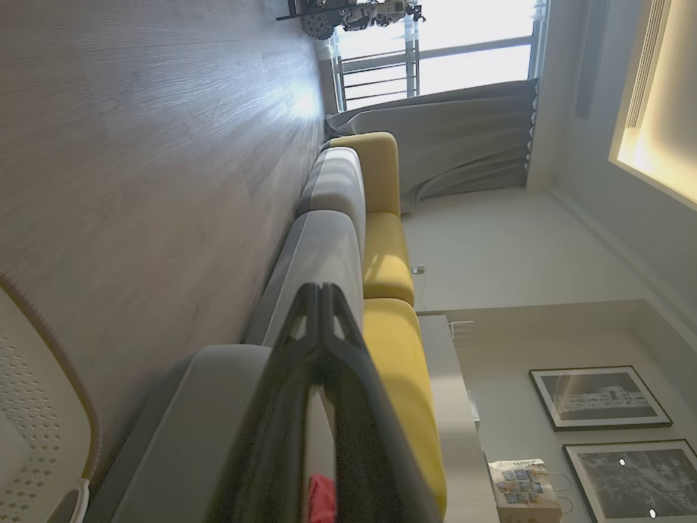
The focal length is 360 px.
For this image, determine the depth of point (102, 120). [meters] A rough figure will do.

The camera is 0.63 m from point (102, 120).

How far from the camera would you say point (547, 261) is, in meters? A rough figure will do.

Roughly 2.94 m from the viewpoint.

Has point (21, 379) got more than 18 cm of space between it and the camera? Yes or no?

Yes

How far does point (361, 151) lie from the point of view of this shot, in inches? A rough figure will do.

About 119 in.

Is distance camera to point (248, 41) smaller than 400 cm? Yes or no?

Yes

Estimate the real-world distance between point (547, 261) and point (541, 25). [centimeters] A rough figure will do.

238 cm

